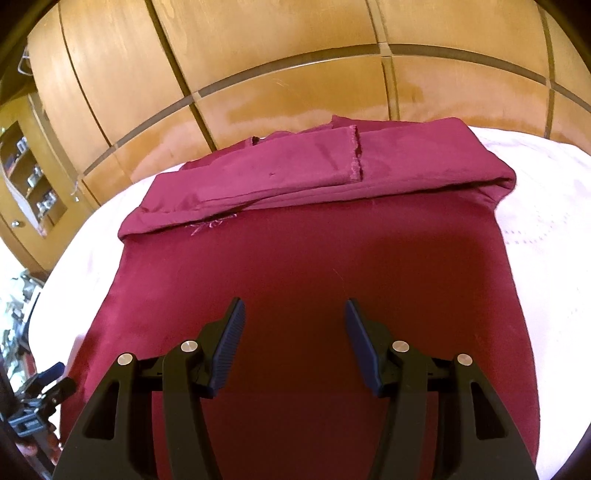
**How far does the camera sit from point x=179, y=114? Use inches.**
Roughly 15.9 in from the viewpoint.

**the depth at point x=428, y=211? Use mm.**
Around 157 mm.

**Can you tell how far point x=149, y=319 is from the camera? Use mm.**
Its depth is about 184 mm.

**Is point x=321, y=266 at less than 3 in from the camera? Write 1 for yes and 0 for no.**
0

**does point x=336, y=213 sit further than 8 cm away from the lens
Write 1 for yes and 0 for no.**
1

